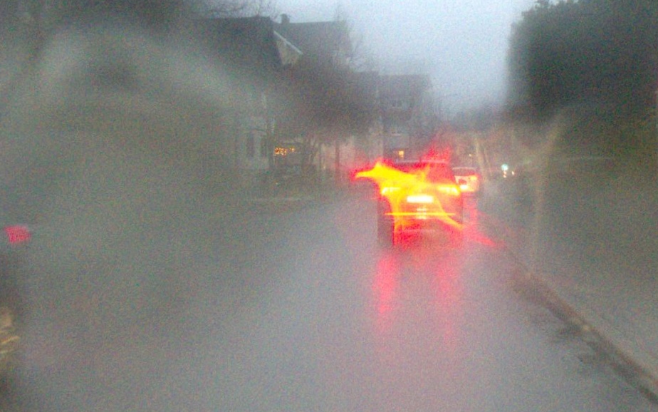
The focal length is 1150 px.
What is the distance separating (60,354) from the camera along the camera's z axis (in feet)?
31.5

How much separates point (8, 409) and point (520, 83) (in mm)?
35396

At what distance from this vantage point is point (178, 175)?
194 ft

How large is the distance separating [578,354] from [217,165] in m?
63.1

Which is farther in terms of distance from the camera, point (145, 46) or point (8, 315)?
point (145, 46)

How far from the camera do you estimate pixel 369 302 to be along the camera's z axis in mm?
13554

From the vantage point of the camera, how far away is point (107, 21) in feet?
93.8

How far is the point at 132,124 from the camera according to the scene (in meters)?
56.2

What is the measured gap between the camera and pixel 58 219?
95.4 ft

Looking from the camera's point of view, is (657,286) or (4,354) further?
(657,286)

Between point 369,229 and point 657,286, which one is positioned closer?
point 657,286

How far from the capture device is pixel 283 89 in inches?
2232

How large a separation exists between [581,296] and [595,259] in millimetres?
4698

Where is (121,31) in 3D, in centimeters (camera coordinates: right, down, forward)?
(-522, -421, 2928)

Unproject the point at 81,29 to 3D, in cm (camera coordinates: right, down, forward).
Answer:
(-626, -427, 2952)

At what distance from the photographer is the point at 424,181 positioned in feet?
75.7

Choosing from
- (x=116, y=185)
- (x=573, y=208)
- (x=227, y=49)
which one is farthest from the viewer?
(x=116, y=185)

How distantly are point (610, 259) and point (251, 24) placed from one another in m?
24.5

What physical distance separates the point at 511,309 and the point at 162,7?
703 inches

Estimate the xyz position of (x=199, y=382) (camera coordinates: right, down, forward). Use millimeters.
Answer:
(-912, 1182, 8226)

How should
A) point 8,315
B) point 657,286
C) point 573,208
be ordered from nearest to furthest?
1. point 8,315
2. point 657,286
3. point 573,208

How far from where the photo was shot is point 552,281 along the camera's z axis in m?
15.1

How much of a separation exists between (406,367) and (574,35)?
107 ft
